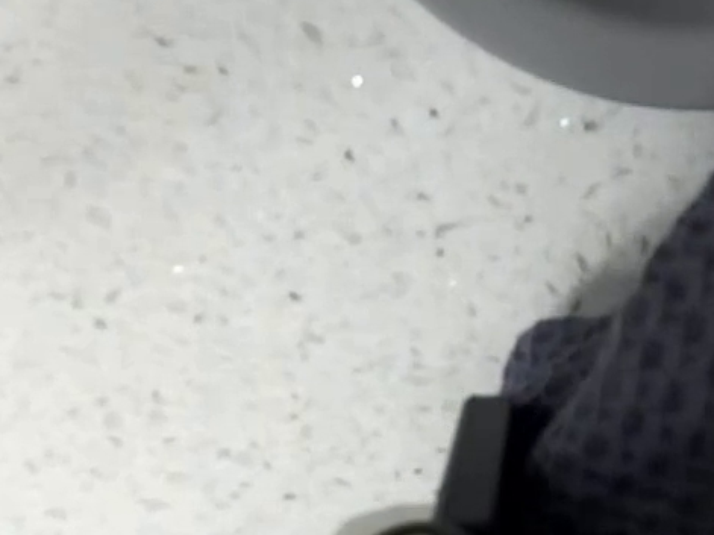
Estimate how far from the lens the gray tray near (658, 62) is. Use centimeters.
Roughly 14.8 cm.
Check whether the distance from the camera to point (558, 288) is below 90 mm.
No.
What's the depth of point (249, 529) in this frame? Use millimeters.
It's 217 mm away.
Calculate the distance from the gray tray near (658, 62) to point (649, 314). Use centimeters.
Close to 3.9 cm.
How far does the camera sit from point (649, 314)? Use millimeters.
Its depth is about 130 mm.
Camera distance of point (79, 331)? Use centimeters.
It's about 20.0 cm away.
